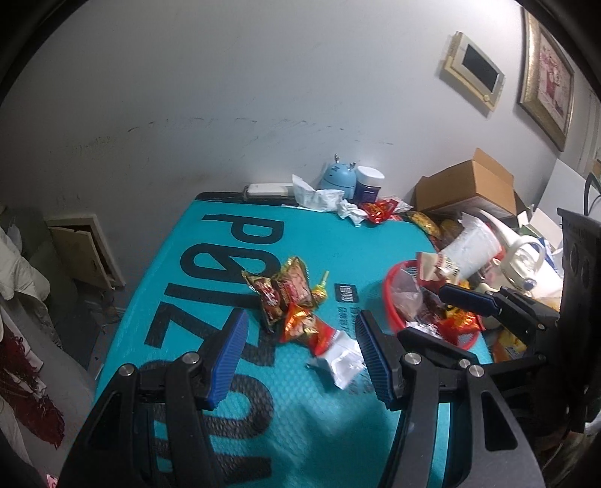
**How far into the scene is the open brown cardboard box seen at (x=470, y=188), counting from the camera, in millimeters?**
407 millimeters

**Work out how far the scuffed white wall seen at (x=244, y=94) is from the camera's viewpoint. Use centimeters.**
42.9 centimeters

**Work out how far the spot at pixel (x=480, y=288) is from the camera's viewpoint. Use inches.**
12.3 inches

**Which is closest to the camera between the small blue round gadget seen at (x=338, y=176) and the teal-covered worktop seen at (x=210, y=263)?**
The teal-covered worktop

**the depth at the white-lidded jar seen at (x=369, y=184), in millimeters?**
541 millimeters

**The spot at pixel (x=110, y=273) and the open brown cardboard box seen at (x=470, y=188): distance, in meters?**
1.243 meters

